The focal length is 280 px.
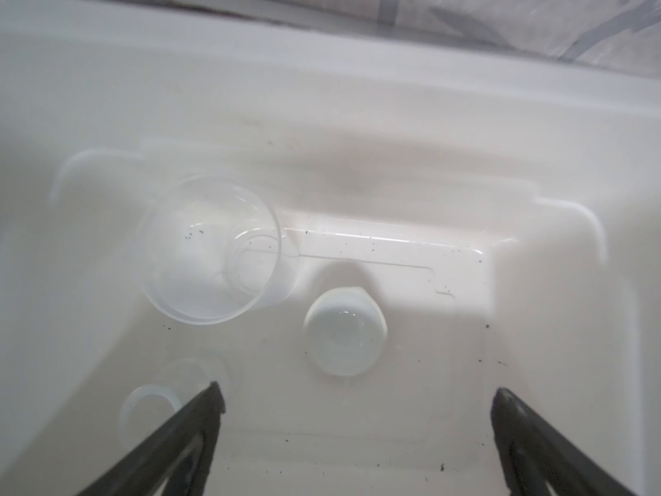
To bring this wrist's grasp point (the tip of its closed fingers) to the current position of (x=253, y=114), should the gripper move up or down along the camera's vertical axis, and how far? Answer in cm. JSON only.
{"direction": "up", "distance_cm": 10.0}

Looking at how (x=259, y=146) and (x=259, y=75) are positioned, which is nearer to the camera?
(x=259, y=75)

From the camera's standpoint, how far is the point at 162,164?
155 mm

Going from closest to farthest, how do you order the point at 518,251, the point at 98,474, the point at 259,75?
the point at 259,75
the point at 98,474
the point at 518,251

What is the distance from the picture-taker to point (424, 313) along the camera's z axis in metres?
0.238

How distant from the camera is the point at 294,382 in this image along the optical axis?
0.774 feet

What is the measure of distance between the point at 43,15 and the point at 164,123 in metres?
0.041

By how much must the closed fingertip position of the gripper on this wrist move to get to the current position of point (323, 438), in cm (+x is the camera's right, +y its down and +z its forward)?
(-1.2, 9.6, 13.6)

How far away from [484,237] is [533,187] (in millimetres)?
103

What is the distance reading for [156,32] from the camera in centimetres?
9.1

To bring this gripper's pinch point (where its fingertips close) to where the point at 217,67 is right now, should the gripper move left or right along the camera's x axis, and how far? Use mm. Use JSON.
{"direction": "left", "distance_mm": 45}

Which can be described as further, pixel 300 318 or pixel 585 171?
pixel 300 318

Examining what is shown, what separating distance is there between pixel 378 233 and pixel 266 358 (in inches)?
5.43

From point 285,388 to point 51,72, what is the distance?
22.0 centimetres

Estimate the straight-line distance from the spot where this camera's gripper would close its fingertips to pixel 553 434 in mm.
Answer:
57

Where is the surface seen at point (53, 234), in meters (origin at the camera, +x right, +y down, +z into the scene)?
(-0.135, -0.006, 0.149)

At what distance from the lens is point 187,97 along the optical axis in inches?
4.34

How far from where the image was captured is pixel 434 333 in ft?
0.773

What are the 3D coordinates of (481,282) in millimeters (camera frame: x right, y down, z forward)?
(136, 29, 239)

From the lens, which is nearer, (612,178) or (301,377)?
(612,178)

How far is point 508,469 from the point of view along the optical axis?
8.0cm

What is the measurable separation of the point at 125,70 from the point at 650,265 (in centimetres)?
22.9

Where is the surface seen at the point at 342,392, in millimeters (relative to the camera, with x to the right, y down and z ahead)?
(11, 113, 233)

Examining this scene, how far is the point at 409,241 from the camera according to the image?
24.5 centimetres

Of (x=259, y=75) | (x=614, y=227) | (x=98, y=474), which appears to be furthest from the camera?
(x=98, y=474)

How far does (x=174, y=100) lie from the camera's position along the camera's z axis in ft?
0.371

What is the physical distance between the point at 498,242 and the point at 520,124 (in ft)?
0.536
